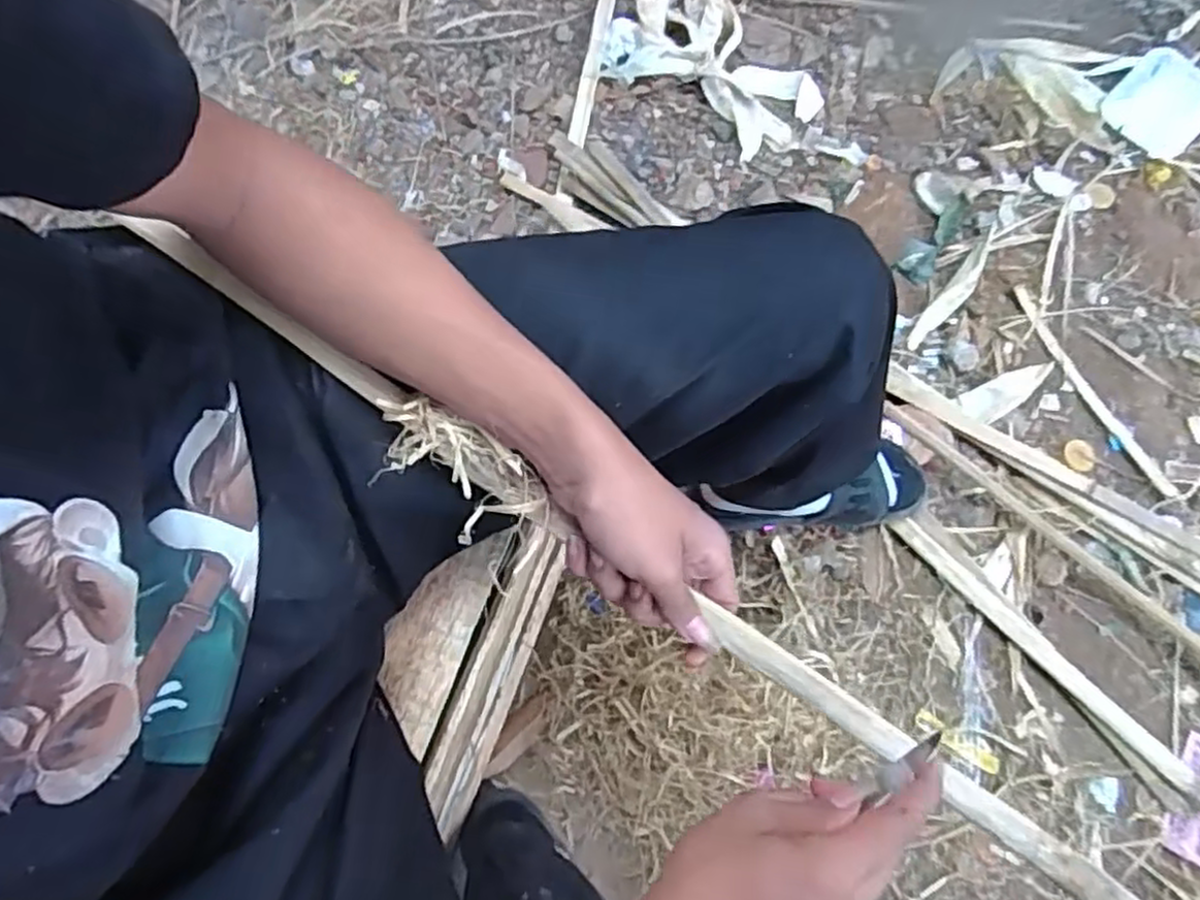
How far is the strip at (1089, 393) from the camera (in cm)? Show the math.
Endpoints: (1012, 291), (1172, 502)
Actual size ≈ 32.7 cm
Size in pixels = √((1172 − 1012)² + (502 − 291)²) = 265 px
Focal length ≈ 750 px
Depth = focal length × actual size ÷ size in pixels = 750 × 32.7 ÷ 265 = 92.5 cm
